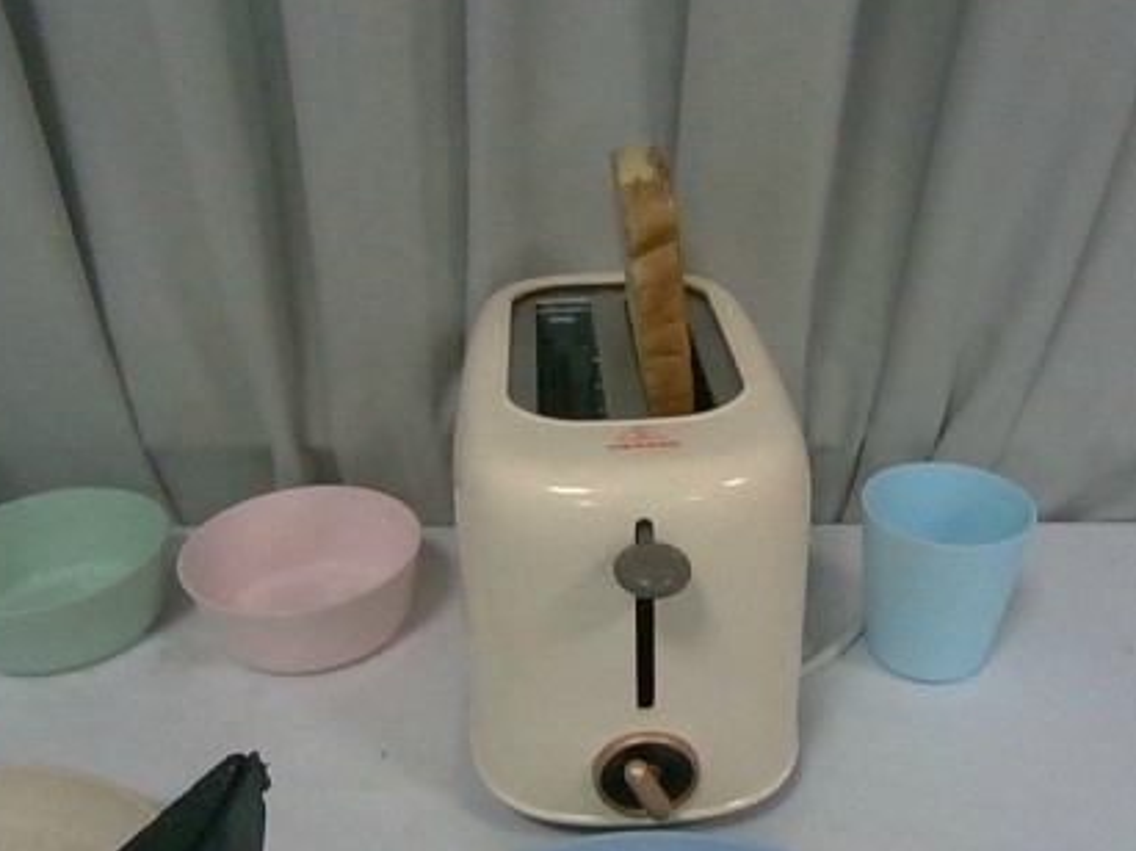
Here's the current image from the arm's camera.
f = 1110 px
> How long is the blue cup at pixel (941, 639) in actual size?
9.7 cm
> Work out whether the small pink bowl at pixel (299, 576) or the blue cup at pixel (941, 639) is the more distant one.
The small pink bowl
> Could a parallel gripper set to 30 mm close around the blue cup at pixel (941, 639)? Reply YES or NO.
NO
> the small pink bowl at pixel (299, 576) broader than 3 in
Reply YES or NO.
YES
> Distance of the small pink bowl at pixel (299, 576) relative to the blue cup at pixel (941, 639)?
31.7 cm
